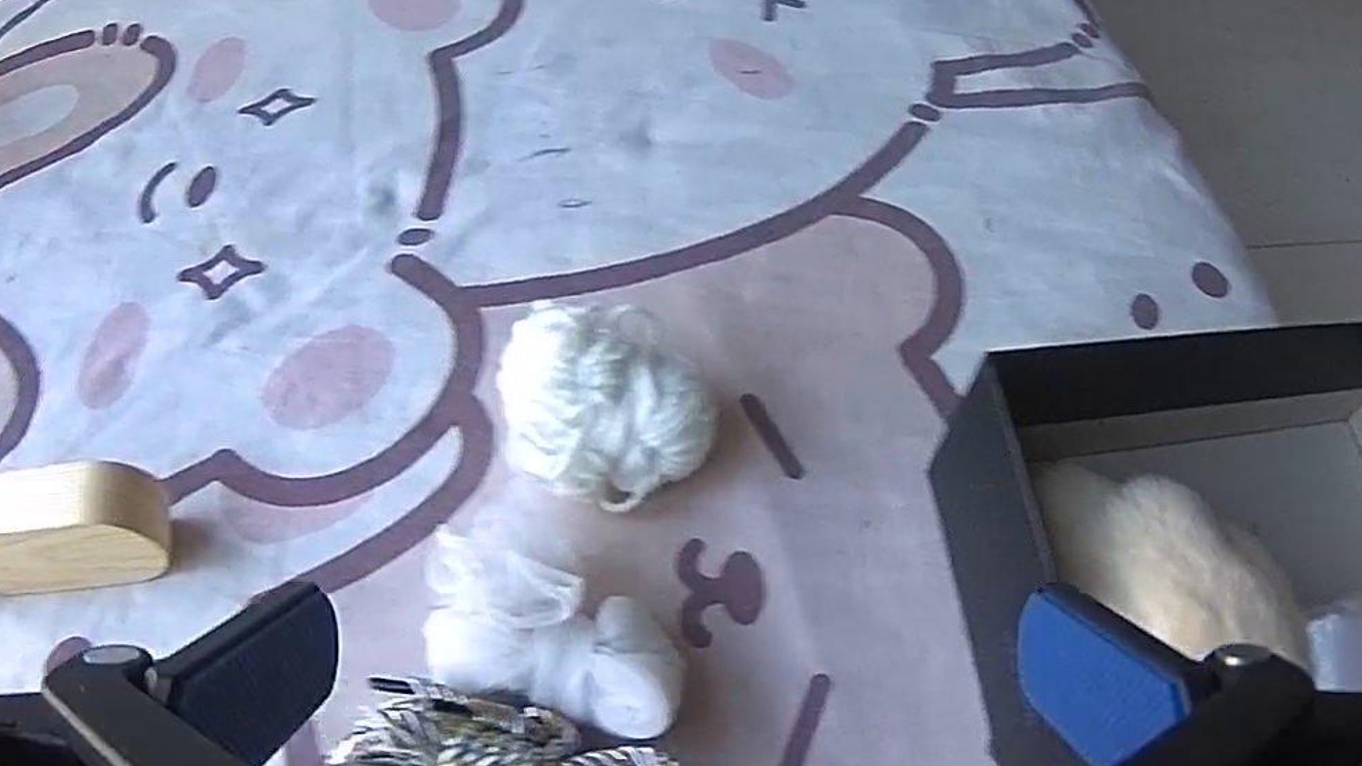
(1) Can I get the width of the white yarn ball seen at column 607, row 413? Report lengths in m.
Solution: 0.065
(2) Where along the depth axis is the white yarn ball seen at column 607, row 413, counting from the camera? Report lengths in m.
Solution: 0.303
(3) Report the depth value at the black box seen at column 1346, row 443. Report lengths in m.
Solution: 0.350
